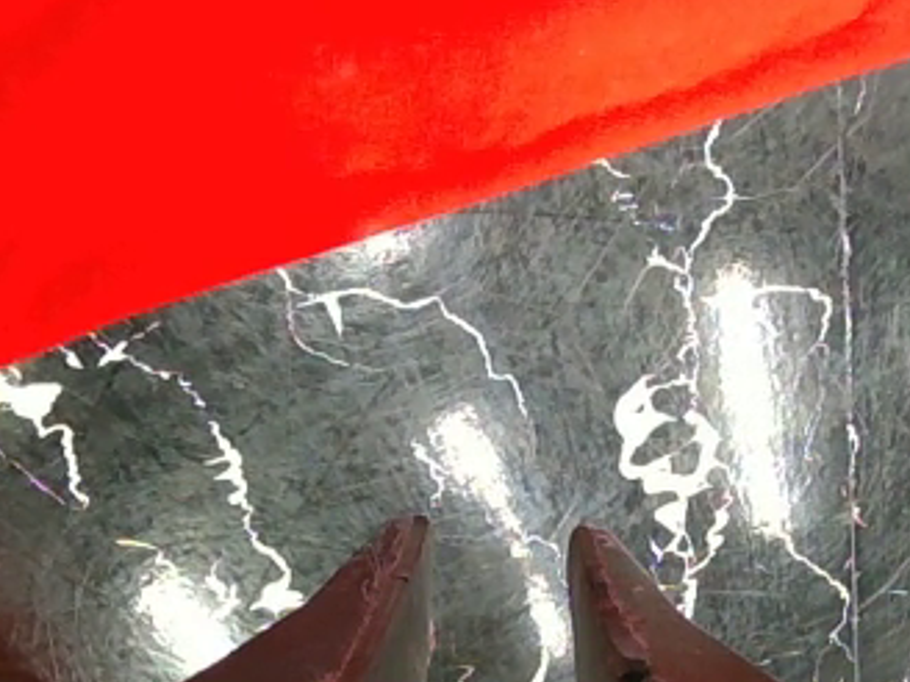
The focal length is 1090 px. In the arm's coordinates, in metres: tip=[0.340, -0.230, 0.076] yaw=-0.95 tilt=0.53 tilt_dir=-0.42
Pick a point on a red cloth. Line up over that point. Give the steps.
Red cloth: pixel (29, 31)
Going straight down, the gripper lands at: (344, 327)
Offset right in the image ≈ -0.041 m
Offset up in the image ≈ 0.059 m
Image right, in the arm's axes = (cos(yaw), sin(yaw)) = (cos(-0.95), sin(-0.95)) = (0.582, -0.813)
Image up, in the arm's axes = (-sin(yaw), cos(yaw)) = (0.813, 0.582)
Move = offset right * image right + offset up * image up = -0.041 * (0.582, -0.813) + 0.059 * (0.813, 0.582) = (0.024, 0.068) m
New position = tip + move = (0.340, -0.230) + (0.024, 0.068) = (0.364, -0.162) m
Distance to move = sqrt(0.024^2 + 0.068^2) = 0.072 m
Lined up already (within 0.02 m)? 0.072 >= 0.02, so no
